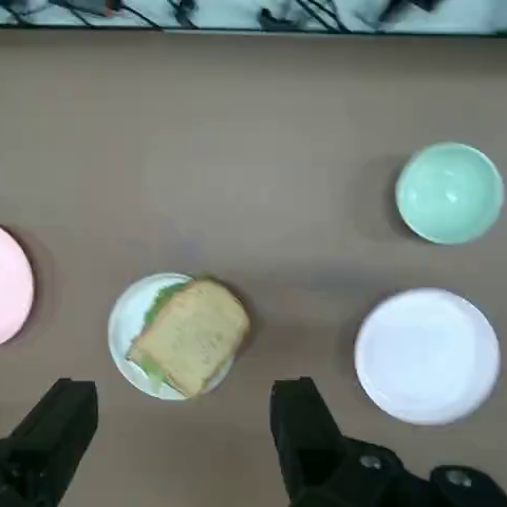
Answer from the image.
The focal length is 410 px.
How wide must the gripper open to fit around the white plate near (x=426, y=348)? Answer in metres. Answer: 0.186 metres.
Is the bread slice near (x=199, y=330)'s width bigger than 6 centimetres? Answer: Yes.
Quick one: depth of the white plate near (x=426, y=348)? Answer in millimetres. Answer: 561 millimetres.
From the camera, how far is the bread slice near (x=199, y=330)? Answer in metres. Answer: 0.536 metres.
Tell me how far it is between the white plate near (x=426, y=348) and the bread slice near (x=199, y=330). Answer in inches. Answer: 12.4 inches.
